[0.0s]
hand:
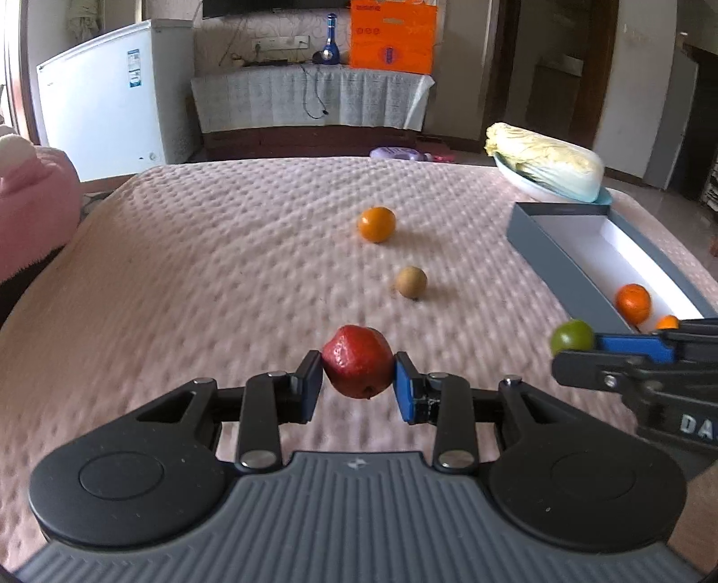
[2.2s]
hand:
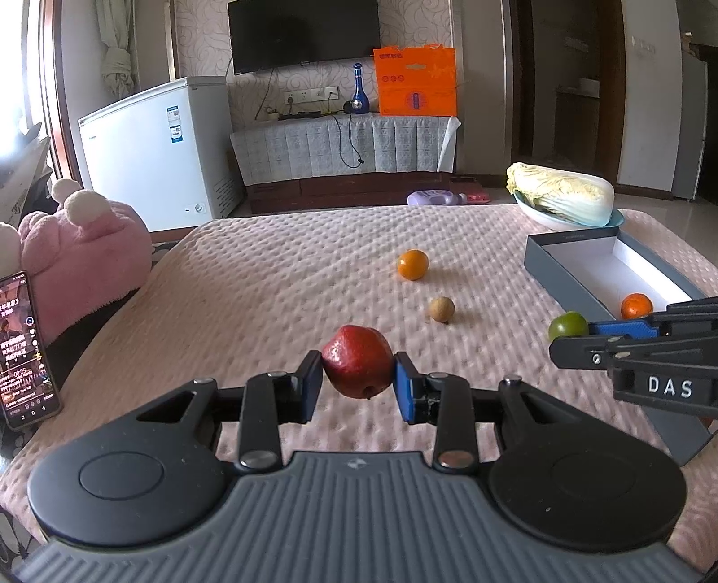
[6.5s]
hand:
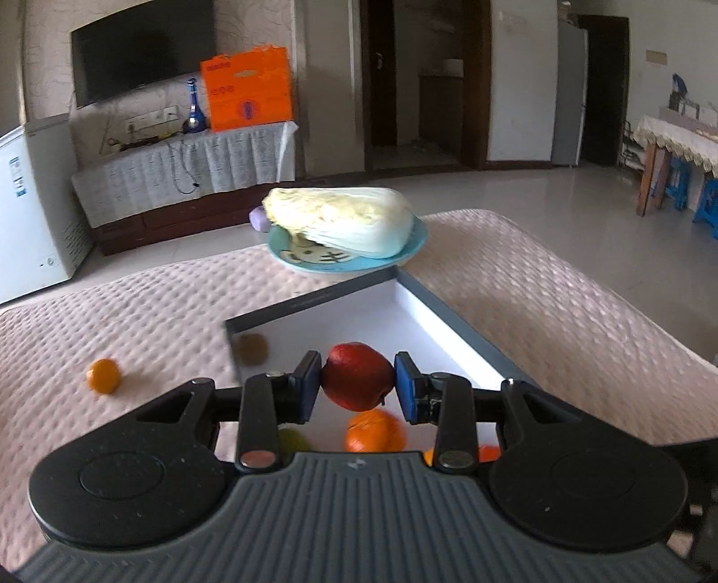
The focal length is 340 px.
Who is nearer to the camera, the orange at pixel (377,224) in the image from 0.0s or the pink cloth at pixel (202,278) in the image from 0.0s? the pink cloth
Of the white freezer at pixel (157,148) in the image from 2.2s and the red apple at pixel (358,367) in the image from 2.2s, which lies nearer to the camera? the red apple
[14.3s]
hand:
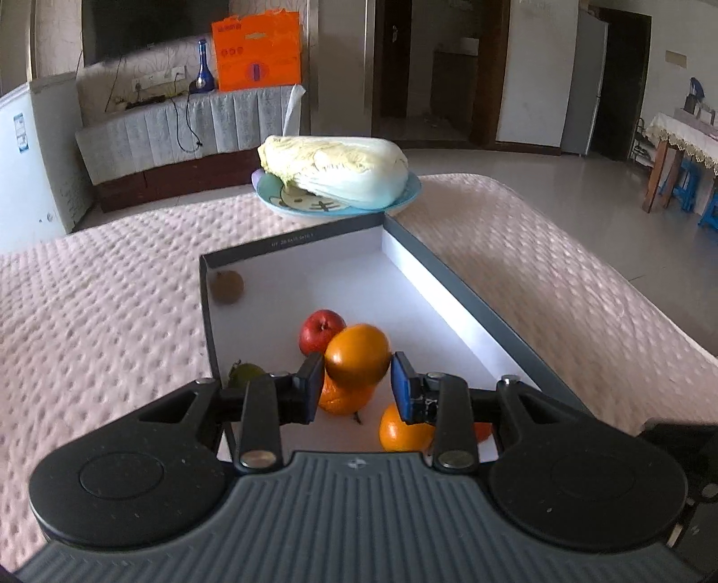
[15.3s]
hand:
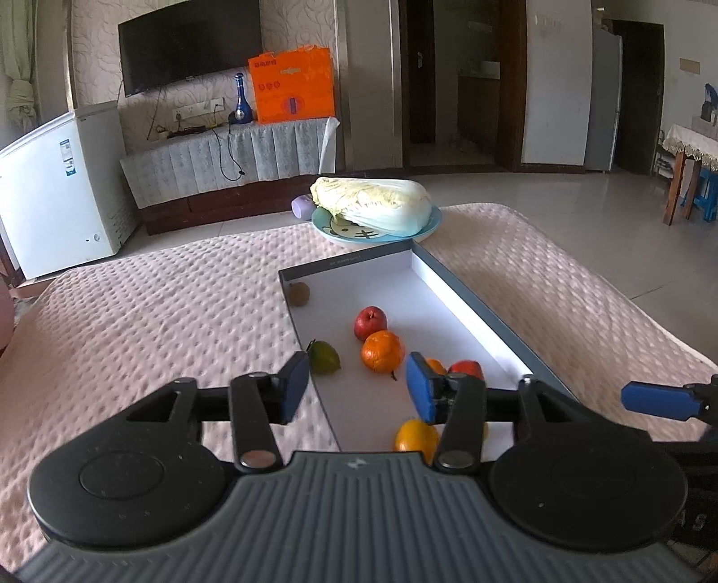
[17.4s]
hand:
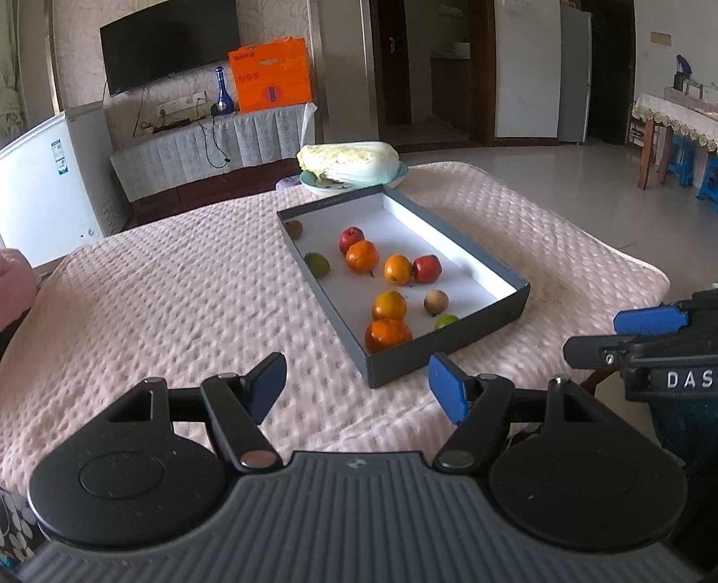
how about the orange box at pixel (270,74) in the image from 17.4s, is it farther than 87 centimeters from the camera yes
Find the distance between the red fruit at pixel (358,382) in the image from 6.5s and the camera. approximately 13.8 centimeters
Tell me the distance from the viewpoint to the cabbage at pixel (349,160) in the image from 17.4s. approximately 56.7 centimeters
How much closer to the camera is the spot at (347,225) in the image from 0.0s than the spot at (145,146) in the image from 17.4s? 114.9 centimeters
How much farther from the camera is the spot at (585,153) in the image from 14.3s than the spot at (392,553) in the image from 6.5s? 259.2 centimeters
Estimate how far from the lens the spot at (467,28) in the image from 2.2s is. approximately 155.7 centimeters
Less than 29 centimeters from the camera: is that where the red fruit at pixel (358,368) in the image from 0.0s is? yes
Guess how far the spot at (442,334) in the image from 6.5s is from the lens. approximately 28.4 centimeters
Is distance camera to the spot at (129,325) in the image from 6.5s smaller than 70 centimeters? yes
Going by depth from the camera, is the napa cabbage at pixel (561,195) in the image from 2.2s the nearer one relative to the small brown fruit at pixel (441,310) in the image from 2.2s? no
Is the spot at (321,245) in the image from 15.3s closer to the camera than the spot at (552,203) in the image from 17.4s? yes
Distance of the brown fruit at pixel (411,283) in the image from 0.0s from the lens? approximately 24.6 centimeters
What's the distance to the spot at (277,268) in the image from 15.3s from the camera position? approximately 46.2 centimeters
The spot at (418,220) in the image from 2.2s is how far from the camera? approximately 50.3 centimeters
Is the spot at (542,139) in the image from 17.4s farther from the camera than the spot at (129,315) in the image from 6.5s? yes
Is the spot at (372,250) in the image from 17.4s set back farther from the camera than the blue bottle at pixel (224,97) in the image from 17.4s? no
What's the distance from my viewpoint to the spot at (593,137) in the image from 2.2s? approximately 222.7 centimeters
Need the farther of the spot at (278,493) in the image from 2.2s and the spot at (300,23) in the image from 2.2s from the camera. the spot at (300,23) in the image from 2.2s
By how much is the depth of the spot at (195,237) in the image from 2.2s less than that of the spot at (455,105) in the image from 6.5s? 206.7 centimeters
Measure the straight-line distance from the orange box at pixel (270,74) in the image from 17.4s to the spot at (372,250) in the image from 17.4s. approximately 159.1 centimeters
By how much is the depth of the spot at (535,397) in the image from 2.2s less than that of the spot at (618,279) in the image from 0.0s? 20.2 centimeters
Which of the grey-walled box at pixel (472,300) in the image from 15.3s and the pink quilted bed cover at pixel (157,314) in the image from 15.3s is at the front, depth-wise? the grey-walled box
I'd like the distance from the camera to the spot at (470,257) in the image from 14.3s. approximately 33.2 centimeters
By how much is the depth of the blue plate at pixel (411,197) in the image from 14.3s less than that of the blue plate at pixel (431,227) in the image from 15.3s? 11.2 centimeters
